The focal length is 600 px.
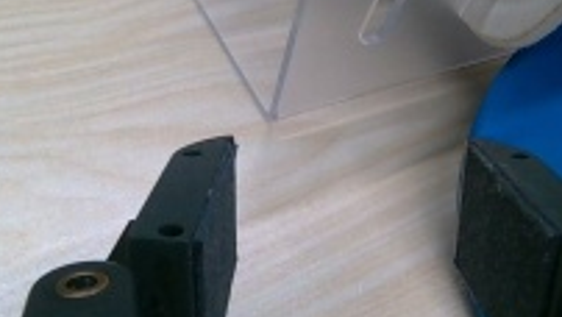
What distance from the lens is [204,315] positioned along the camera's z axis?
82 millimetres

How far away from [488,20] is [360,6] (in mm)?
42

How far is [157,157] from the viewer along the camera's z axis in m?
0.172

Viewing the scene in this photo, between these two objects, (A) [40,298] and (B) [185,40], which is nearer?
(A) [40,298]

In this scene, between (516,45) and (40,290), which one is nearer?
(40,290)

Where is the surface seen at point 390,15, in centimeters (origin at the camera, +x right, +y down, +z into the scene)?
(3.1, -4.1, 17.2)

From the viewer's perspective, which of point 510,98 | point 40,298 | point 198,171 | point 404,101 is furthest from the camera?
point 404,101

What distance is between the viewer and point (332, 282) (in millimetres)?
158

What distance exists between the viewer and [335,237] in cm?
16.7

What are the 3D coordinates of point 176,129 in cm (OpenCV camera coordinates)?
(-3.0, -0.8, 17.9)

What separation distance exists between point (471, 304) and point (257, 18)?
4.66 inches

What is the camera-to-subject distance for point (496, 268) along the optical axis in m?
0.094

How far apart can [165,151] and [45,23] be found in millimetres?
61

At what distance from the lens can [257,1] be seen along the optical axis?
8.52 inches

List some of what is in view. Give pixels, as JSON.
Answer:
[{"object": "clear acrylic stand", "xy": [332, 23]}]

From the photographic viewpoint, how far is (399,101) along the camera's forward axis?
0.204m

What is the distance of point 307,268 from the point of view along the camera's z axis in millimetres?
159

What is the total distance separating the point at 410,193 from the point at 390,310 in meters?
0.040
